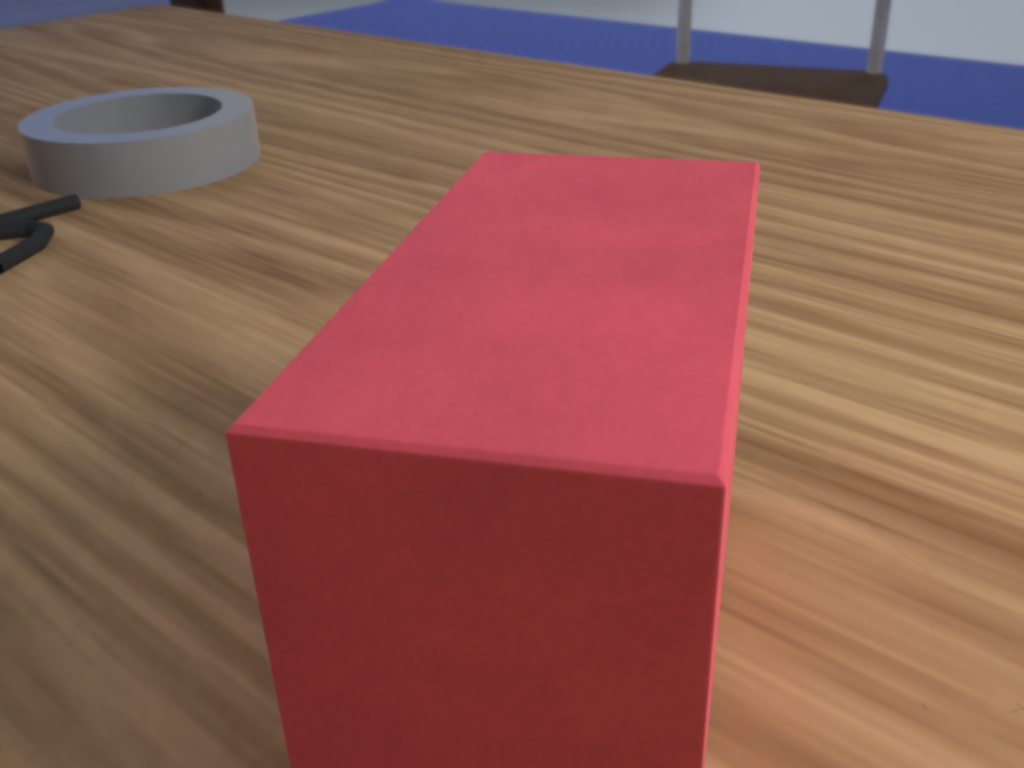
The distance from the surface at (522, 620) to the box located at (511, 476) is 2.0 cm.
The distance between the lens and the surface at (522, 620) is 11.7 cm.
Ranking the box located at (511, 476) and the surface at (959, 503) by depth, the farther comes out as the surface at (959, 503).
